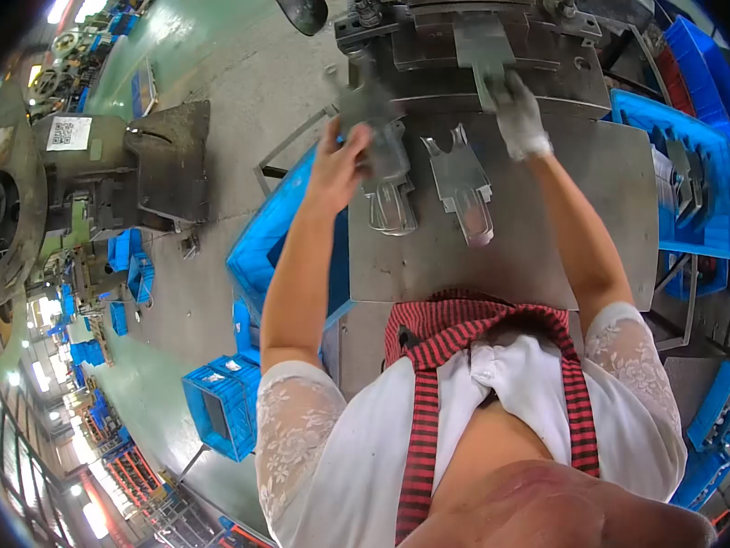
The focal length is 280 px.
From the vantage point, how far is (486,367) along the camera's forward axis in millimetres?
235

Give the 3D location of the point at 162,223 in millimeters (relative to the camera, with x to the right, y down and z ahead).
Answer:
(-1380, -352, 1509)

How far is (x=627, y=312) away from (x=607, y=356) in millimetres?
58

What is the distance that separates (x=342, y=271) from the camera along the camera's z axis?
21.48 inches

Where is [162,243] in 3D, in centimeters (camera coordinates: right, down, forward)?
(-175.3, -28.1, 194.6)

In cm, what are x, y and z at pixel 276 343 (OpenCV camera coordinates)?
(-10.7, 8.3, 31.8)

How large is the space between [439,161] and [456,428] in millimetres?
363

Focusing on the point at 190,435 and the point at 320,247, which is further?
the point at 190,435

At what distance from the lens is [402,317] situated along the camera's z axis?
18.84 inches

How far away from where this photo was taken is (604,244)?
0.233 meters

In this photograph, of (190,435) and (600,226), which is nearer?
(600,226)

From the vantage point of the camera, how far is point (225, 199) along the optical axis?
5.216 ft

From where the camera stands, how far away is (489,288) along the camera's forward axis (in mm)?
444

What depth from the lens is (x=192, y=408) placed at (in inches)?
43.90

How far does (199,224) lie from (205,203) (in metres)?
0.161

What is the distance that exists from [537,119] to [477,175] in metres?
0.138

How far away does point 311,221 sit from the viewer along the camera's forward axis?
31.0 centimetres

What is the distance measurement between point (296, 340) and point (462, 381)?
0.194 metres

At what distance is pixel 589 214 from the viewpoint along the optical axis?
0.793 ft

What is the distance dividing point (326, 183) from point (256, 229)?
40.6 cm
